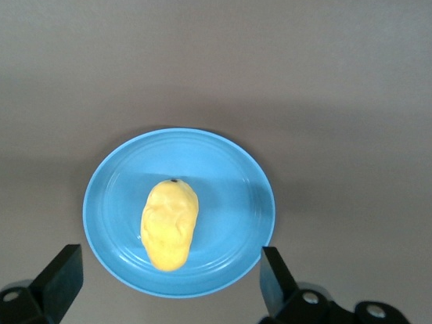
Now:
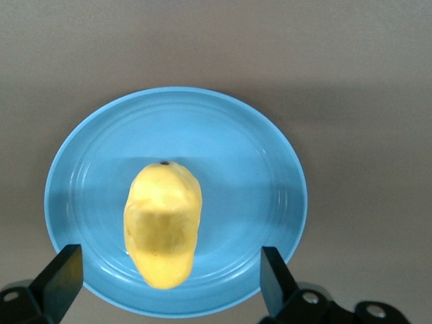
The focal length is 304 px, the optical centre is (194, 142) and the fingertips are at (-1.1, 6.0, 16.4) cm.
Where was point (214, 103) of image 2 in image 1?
[213, 140]
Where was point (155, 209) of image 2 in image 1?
[165, 213]
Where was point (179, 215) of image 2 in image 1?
[182, 219]
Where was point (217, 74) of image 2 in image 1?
[216, 120]
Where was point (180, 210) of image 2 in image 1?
[183, 215]
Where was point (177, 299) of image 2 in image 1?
[173, 283]
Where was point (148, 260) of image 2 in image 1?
[157, 248]
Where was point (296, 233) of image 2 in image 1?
[266, 236]
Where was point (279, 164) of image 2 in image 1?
[256, 186]
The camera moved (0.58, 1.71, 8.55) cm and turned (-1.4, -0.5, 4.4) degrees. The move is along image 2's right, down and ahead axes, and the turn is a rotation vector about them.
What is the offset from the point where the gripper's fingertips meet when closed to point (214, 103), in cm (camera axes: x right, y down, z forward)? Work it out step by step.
Match in image 1: (213, 140)
Lens distortion: small
Corrected for the turn = (213, 140) rotated by (1.4, 0.5, -4.4) degrees = (215, 131)
Disparity in y = 131 - 103 = 28 px
Pixels from centre = 131 - 142 = -11 px
Depth = (focal length × move down - pixels from centre × move ahead) / disparity = (304 × 1.71 - (-11) × 8.55) / 28 = (519.84 - (-94.05)) / 28 = 613.89 / 28 = 21.9 cm
Right of the camera = (x - centre x) × depth / focal length = (214 - 194) × 21.9 / 304 = 1.4 cm
Down from the camera = (y - centre y) × depth / focal length = (103 - 142) × 21.9 / 304 = -2.8 cm
From the fingertips = (right, down, depth) - fingertips = (1.4, -2.8, 21.9) - (-1.1, 6.0, 16.4) = (2.5, -8.8, 5.5) cm
Between the fingers? no
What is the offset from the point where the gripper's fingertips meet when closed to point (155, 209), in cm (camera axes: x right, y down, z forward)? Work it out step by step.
Match in image 1: (165, 213)
Lens distortion: small
Corrected for the turn = (165, 213) rotated by (1.4, 0.5, -4.4) degrees = (173, 207)
Disparity in x = 173 - 155 = 18 px
Pixels from centre = 173 - 194 = -21 px
Depth = (focal length × move right - pixels from centre × move ahead) / disparity = (304 × 0.58 - (-21) × 8.55) / 18 = (176.32 - (-179.55)) / 18 = 355.87 / 18 = 19.8 cm
Right of the camera = (x - centre x) × depth / focal length = (155 - 194) × 19.8 / 304 = -2.5 cm
Down from the camera = (y - centre y) × depth / focal length = (209 - 142) × 19.8 / 304 = 4.4 cm
From the fingertips = (right, down, depth) - fingertips = (-2.5, 4.4, 19.8) - (-1.1, 6.0, 16.4) = (-1.4, -1.6, 3.4) cm
Between the fingers? no
